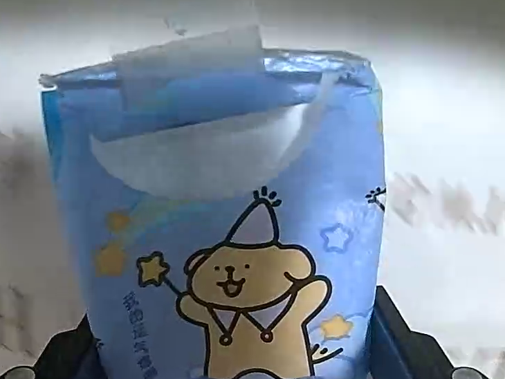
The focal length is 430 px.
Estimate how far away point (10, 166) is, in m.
0.10
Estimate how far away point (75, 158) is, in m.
0.07
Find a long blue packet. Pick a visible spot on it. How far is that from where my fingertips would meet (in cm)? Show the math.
Where the fingertips would meet: at (246, 299), depth ≈ 12.9 cm
Long blue packet: at (223, 198), depth ≈ 7.2 cm
Forward = object depth − fingertip depth = 7.2 − 12.9 = -5.7 cm
Right of the fingertips ≈ -0.4 cm
Down from the fingertips ≈ -3.4 cm
Distance = √(forward² + right² + down²) = √((-5.7)² + (-0.4)² + (-3.4)²) = 6.6 cm
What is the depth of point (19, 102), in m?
0.10
